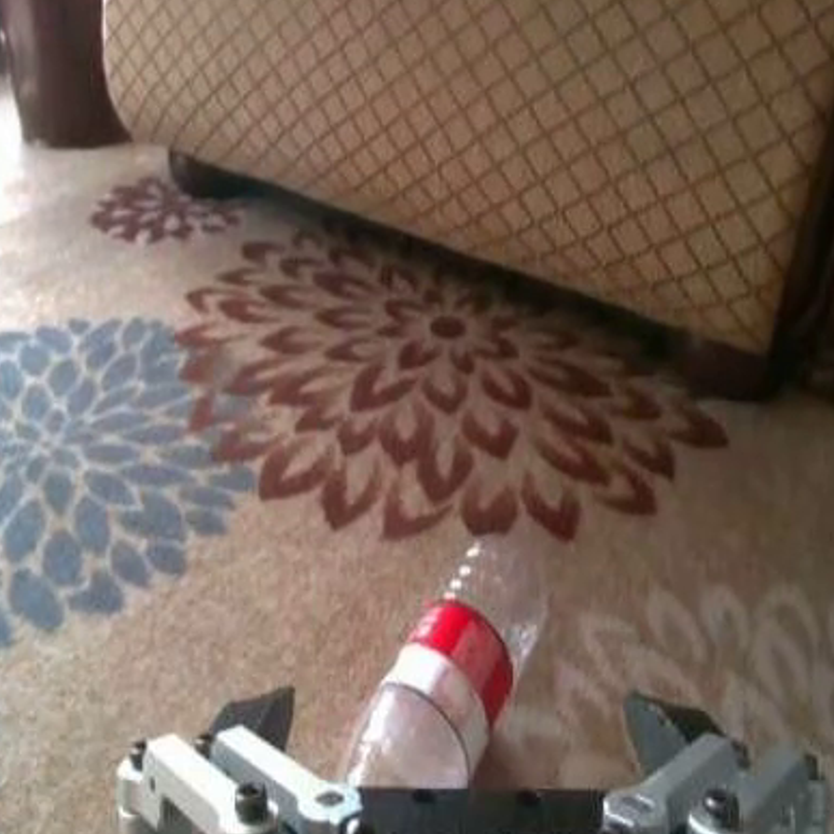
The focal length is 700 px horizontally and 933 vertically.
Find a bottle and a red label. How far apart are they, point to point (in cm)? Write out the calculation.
Bottle: pixel (427, 723), depth ≈ 35.9 cm
Red label: pixel (451, 630), depth ≈ 39.0 cm
Difference across the image ≈ 3.3 cm
Depth difference = 39.0 - 35.9 = 3.1 cm
Total distance = √(difference across the image² + depth difference²) = √(3.3² + 3.1²) = 4.5 cm
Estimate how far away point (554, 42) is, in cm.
62.7
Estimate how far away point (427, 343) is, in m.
0.735
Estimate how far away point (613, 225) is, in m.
0.639
